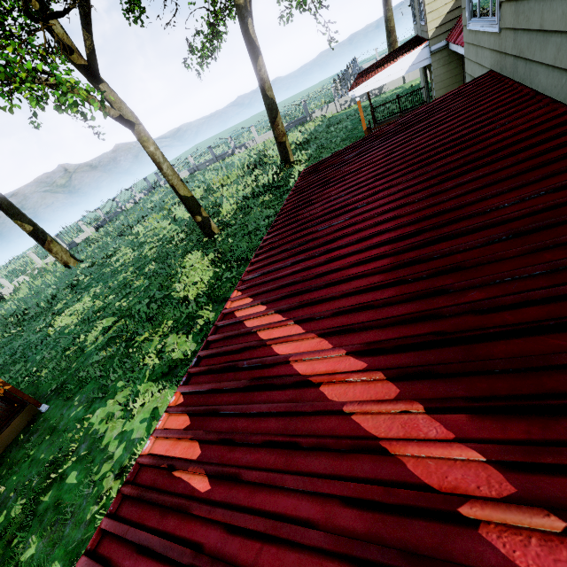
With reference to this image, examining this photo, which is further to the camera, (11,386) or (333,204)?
(11,386)

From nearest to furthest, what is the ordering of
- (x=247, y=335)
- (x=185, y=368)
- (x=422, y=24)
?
(x=247, y=335)
(x=185, y=368)
(x=422, y=24)

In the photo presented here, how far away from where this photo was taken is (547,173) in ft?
6.26

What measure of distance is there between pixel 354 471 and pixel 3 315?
29.8m

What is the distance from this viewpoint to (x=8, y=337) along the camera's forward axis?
53.2 feet

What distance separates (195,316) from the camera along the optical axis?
31.4 ft

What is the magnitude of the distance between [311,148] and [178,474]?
70.1 ft

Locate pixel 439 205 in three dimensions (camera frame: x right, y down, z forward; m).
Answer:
(1.29, -0.64, 2.33)

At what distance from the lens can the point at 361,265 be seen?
7.53 ft

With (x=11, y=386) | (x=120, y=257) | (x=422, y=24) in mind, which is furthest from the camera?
(x=120, y=257)

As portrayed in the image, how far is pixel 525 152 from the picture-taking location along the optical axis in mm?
2225

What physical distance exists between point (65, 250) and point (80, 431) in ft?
67.6

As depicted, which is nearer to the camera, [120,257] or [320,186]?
[320,186]

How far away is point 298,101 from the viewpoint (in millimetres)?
56688

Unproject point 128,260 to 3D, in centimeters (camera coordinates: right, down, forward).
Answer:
(-1012, -153, 1845)

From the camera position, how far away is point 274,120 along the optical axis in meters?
17.9

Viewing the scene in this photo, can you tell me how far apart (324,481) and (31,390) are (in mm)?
13586

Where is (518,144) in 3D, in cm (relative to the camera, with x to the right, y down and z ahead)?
(196, -115, 236)

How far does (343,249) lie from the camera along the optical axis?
2.64 metres

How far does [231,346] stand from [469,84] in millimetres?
5024

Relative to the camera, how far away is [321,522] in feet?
3.75

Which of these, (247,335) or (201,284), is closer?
(247,335)

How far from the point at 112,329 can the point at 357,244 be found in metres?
12.1
